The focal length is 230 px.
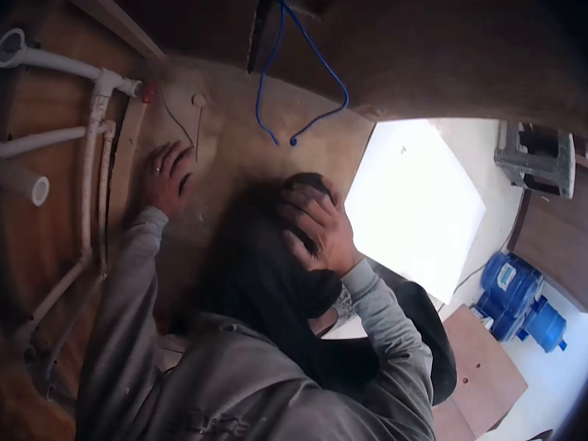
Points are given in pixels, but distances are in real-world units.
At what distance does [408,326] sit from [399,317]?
0.032 metres

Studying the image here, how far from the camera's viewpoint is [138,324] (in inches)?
8.08

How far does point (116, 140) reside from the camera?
0.358m

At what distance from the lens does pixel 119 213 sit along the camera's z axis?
15.96 inches

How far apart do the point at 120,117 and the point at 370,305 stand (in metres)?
0.637

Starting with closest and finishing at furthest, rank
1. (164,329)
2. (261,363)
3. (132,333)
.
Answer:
(132,333)
(261,363)
(164,329)

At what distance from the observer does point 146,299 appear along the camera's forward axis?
0.838 feet

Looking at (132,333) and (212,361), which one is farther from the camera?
(212,361)

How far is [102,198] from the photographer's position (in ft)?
1.237

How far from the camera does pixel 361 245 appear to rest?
61.5 cm

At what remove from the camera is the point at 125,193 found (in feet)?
1.332

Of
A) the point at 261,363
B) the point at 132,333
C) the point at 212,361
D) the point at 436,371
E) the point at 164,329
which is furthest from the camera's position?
the point at 164,329

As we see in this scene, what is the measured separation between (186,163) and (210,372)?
39.2 cm

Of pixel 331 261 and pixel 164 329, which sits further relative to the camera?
pixel 164 329

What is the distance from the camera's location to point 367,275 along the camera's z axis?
0.376m

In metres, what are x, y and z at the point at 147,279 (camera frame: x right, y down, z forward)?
(-0.225, 0.090, 0.287)

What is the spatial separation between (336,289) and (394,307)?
7.37 inches

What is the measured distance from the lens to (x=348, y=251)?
0.368m

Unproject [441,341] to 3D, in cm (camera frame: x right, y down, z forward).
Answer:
(35.3, 27.4, 38.6)

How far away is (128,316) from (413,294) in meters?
0.629

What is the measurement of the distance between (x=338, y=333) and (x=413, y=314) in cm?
44.9

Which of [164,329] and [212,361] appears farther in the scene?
[164,329]

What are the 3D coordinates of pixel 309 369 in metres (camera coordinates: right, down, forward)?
(0.038, 0.308, 0.396)
